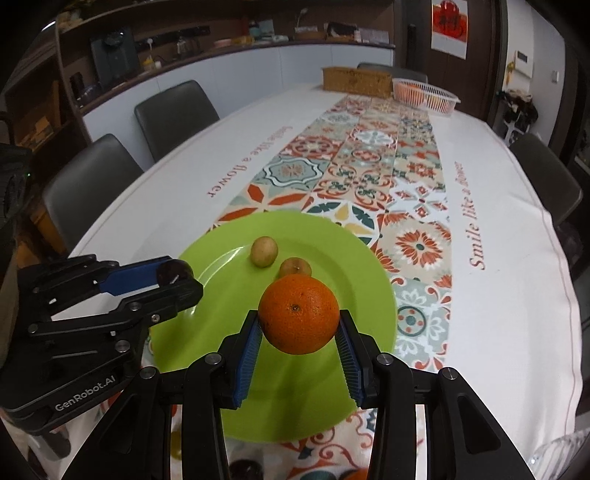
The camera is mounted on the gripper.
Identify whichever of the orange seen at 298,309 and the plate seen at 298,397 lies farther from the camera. the plate
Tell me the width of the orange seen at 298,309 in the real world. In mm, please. 39 millimetres
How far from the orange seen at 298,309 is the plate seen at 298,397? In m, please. 0.088 metres
